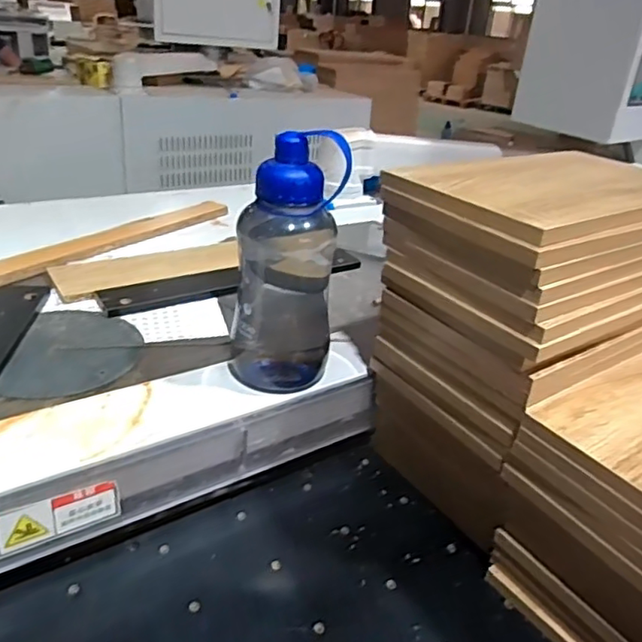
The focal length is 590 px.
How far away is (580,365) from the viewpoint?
0.530m

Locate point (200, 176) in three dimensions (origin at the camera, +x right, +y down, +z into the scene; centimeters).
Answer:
(-47.7, -58.2, 234.9)

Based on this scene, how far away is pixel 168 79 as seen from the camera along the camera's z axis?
2532mm

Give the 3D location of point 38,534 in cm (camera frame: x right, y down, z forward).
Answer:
(-24.0, 18.1, 52.6)

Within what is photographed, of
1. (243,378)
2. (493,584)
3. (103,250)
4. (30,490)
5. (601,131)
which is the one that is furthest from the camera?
(601,131)

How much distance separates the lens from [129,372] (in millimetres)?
657

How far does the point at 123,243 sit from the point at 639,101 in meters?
0.925

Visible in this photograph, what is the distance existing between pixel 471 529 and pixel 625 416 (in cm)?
20.3

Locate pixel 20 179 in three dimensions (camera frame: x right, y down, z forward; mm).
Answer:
(-1070, -512, 2138)

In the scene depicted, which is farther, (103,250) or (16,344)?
(103,250)

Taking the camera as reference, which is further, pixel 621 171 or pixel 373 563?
pixel 621 171

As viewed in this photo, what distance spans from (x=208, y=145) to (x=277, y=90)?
1.791ft

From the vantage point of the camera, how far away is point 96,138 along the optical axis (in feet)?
7.169

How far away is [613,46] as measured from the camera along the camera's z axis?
0.984m

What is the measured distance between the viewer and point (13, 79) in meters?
2.283

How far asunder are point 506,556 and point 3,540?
1.452 feet

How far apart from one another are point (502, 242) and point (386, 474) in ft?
1.118

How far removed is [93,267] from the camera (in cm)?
82.9

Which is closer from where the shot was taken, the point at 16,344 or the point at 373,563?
the point at 373,563

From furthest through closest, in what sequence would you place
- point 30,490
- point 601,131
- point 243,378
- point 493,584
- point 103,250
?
point 601,131, point 103,250, point 243,378, point 493,584, point 30,490

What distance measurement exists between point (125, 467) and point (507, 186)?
45.0 cm

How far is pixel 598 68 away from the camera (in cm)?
102.0

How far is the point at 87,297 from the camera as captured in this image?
0.780 metres
